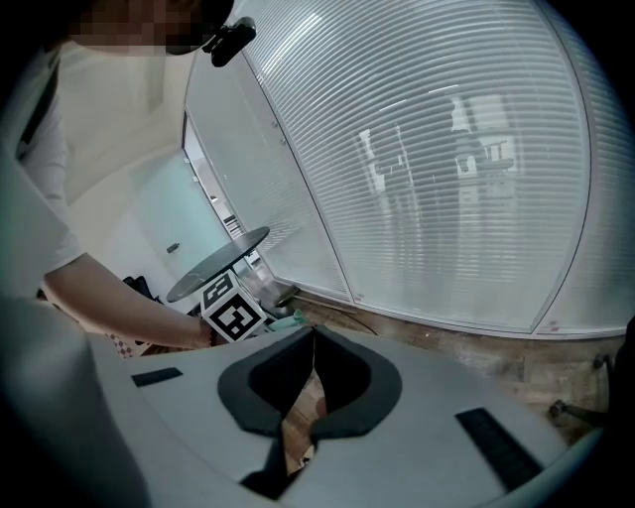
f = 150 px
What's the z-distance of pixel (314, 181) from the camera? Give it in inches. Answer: ~25.9 in.
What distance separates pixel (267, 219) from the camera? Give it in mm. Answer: ~1092 mm.
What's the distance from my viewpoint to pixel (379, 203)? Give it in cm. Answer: ~54.3 cm.
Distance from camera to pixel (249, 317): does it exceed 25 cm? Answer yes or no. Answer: No.
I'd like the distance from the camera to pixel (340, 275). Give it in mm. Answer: ~913 mm.
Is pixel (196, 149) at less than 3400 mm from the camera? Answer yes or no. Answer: Yes.
